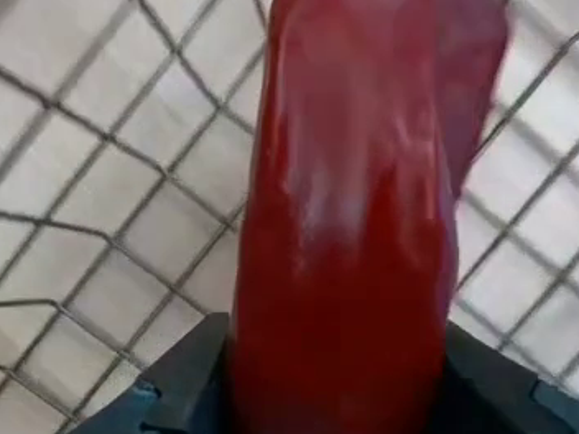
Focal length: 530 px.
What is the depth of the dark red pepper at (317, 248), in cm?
7.9
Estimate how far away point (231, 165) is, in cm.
18.2
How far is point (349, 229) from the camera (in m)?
0.076
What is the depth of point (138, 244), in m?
0.183
